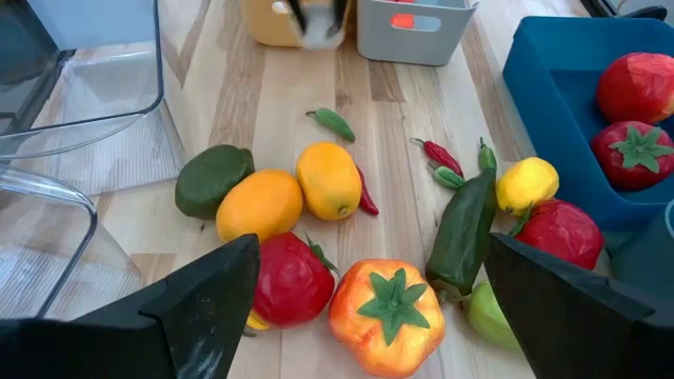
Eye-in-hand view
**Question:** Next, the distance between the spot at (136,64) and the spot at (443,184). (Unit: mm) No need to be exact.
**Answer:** 390 mm.

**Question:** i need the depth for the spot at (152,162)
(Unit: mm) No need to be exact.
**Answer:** 341 mm.

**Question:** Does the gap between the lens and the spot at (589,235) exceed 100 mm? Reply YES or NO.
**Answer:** YES.

